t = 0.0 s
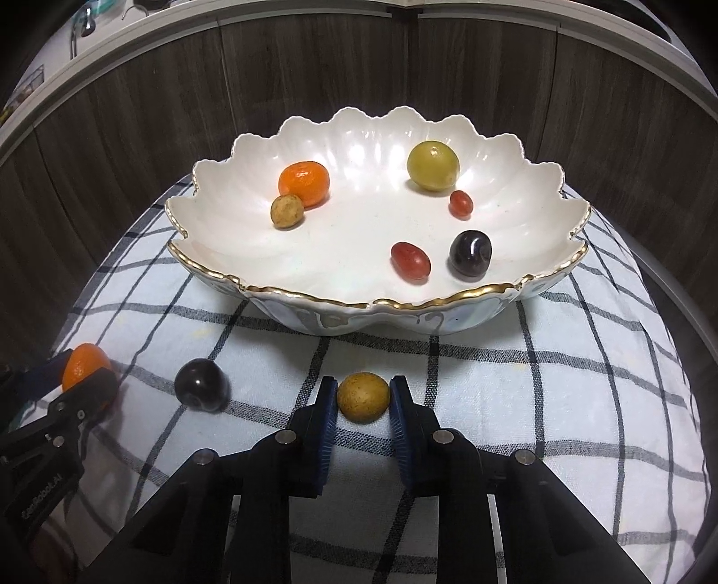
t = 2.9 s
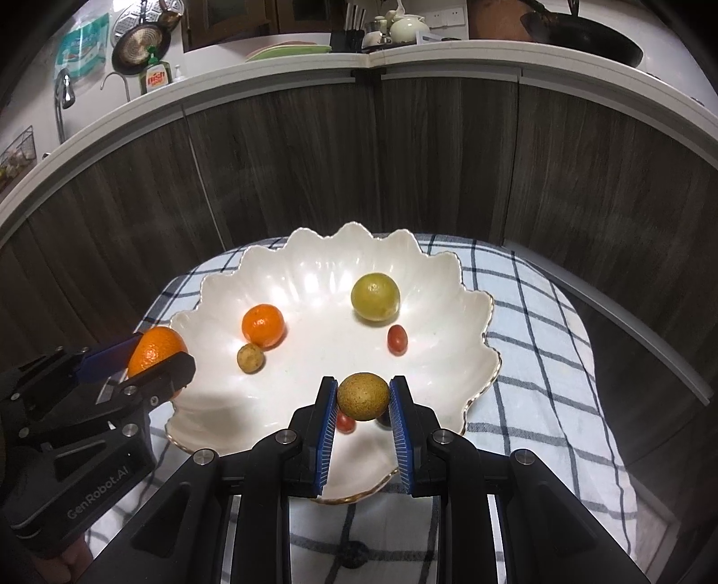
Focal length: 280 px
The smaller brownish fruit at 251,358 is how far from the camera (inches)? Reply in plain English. The smaller brownish fruit at 251,358 sits 9.4 inches from the camera.
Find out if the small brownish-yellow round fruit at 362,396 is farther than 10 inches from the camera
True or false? False
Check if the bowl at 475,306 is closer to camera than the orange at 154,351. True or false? False
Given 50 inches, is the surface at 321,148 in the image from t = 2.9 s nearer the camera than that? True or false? True
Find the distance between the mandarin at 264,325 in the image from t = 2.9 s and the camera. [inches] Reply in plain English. The depth of the mandarin at 264,325 in the image from t = 2.9 s is 10.0 inches.
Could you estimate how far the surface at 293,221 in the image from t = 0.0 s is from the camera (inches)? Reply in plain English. The distance between the camera and the surface at 293,221 in the image from t = 0.0 s comes out to 7.9 inches.
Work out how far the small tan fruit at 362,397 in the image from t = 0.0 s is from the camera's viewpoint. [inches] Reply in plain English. The photo places the small tan fruit at 362,397 in the image from t = 0.0 s at a depth of 4.3 inches.
